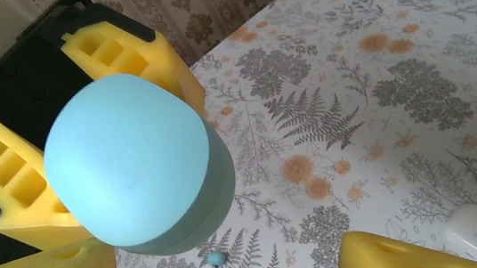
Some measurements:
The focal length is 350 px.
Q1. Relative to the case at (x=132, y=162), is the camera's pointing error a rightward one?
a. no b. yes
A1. b.

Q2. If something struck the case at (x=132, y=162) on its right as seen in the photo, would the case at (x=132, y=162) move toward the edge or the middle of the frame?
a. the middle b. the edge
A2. b.

